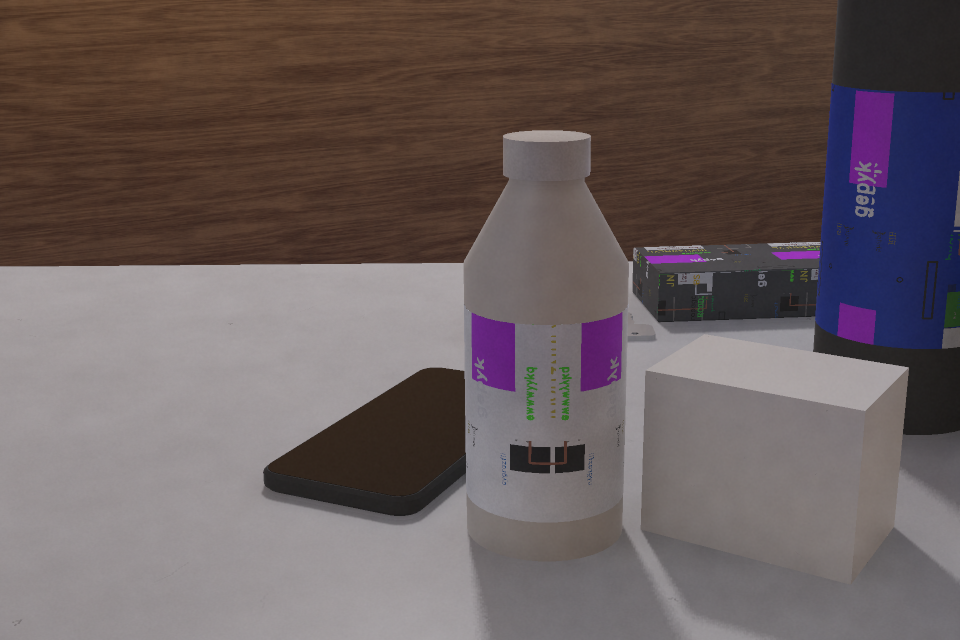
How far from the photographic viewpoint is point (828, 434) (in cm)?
40.0

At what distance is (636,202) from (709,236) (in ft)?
0.950

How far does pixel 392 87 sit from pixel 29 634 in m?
2.600

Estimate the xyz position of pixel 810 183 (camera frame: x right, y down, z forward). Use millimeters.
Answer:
(989, -408, 3628)

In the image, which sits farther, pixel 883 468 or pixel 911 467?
pixel 911 467

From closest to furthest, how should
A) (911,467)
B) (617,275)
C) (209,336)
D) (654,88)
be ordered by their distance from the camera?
1. (617,275)
2. (911,467)
3. (209,336)
4. (654,88)

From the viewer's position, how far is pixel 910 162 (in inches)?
19.95

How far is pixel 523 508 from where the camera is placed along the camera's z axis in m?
0.422

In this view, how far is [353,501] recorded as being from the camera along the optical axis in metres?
0.468

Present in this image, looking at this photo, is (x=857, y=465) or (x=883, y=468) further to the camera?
(x=883, y=468)

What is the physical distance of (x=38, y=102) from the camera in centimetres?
252.0

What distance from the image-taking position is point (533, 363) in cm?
40.6

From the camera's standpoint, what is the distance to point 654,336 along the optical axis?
0.679 metres

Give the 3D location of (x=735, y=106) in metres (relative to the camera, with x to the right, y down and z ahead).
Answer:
(0.720, -0.602, 3.419)

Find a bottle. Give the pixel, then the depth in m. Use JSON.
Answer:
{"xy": [545, 360], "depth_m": 0.406}

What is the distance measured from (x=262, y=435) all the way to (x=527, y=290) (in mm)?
194

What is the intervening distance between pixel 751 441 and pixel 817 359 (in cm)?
4.8

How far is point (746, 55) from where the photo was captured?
11.137ft

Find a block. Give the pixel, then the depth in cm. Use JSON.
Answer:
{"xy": [773, 453], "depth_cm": 41.2}
